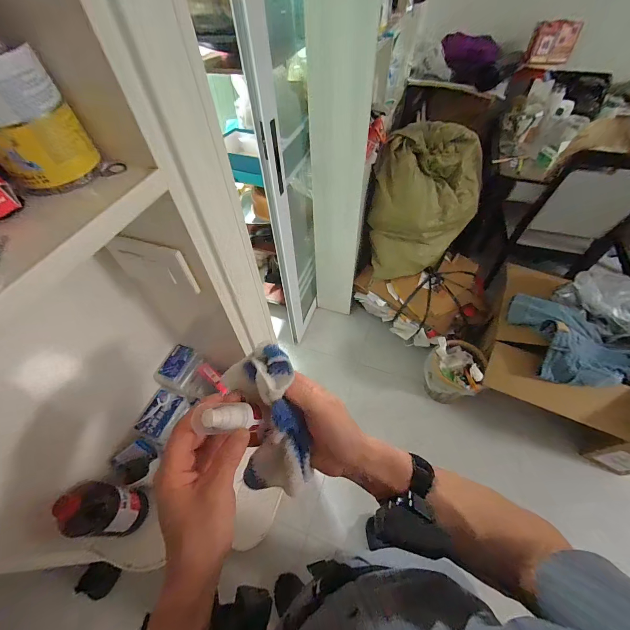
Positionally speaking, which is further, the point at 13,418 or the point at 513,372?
the point at 513,372

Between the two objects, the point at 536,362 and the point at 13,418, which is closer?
the point at 13,418

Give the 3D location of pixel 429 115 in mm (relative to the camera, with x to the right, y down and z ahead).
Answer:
(661, -1156, 1689)

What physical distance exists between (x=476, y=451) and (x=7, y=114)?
1.96 metres

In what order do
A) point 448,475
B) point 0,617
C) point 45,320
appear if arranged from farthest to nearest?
point 0,617, point 45,320, point 448,475

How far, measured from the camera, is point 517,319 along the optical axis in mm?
1278

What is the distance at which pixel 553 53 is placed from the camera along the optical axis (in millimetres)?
1445

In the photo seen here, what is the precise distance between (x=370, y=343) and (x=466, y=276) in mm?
649

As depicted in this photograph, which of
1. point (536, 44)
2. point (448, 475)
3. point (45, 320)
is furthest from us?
point (536, 44)

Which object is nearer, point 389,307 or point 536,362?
point 536,362

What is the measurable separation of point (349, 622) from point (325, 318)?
5.007ft

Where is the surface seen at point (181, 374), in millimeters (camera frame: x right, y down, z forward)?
(-269, 121, 589)

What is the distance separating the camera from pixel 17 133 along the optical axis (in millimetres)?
206

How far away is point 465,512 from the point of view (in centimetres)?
32.4

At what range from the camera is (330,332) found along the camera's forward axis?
1797mm

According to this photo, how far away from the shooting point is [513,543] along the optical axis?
0.32 metres

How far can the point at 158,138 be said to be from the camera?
253mm

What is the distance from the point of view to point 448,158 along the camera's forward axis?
1224 millimetres

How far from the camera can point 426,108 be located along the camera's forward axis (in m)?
1.67

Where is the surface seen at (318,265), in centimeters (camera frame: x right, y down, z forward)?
(2.4, -30.3, 178.8)

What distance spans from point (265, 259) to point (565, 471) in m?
2.12

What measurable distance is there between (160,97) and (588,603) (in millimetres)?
529

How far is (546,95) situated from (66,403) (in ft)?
6.84
